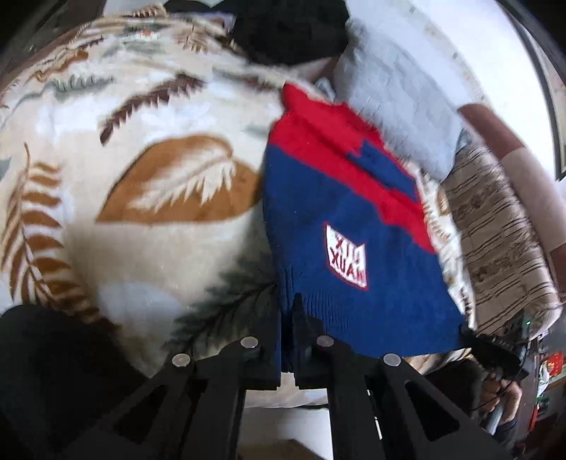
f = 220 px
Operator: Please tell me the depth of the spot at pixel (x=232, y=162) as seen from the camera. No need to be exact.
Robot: It's about 20 cm away.
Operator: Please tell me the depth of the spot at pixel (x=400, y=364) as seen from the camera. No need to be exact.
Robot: It's about 6 cm away.
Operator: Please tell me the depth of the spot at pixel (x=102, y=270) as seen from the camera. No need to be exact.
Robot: It's about 11 cm away.
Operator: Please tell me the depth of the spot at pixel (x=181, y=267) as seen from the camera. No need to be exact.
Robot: It's about 14 cm away.
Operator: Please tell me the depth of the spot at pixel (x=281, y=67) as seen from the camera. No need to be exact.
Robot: It's about 44 cm away.
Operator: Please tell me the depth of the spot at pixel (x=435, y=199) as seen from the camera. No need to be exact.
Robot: It's about 56 cm away.
